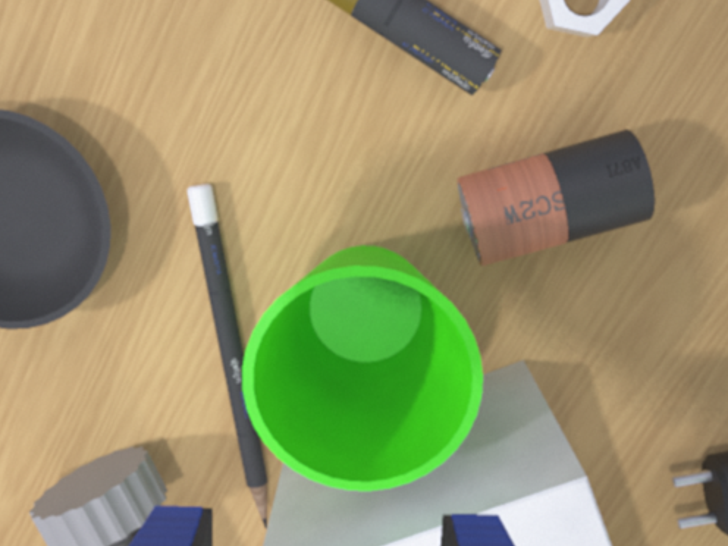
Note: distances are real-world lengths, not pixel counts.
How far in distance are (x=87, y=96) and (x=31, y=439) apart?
0.143 meters

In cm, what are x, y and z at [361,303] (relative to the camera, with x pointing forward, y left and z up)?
(30.0, 0.1, -1.2)

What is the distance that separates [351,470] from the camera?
0.238 m

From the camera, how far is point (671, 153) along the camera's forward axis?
0.289 meters

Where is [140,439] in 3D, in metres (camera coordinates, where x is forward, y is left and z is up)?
(0.319, 0.093, -0.069)

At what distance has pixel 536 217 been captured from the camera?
26.2cm

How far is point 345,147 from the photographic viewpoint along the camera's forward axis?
29.0 centimetres

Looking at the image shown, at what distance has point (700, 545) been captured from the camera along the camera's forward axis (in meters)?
0.327

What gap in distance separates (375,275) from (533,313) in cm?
10.8

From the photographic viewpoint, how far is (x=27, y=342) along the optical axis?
31.0 cm

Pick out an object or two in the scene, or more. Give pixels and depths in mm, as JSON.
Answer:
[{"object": "battery", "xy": [557, 197], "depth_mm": 261}, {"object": "bolt", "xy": [100, 507], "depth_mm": 277}, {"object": "pen", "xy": [228, 339], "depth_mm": 299}, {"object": "cup", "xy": [363, 373], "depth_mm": 296}, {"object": "box", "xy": [388, 540], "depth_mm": 222}]

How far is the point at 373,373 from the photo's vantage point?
296mm

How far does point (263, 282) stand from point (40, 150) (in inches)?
3.72

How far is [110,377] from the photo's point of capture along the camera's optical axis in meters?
0.313
